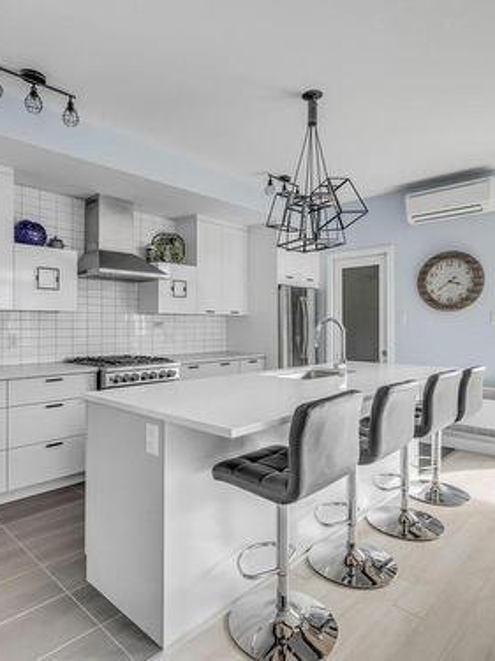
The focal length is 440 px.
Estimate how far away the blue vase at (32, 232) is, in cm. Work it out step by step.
Edge pixels: (13, 236), (48, 236)
Real size ≈ 27.5 cm
Size in pixels = 48 − 13 = 35 px
Distance = focal length × real size / size in pixels = 440 × 27.5 / 35 = 345.7 cm
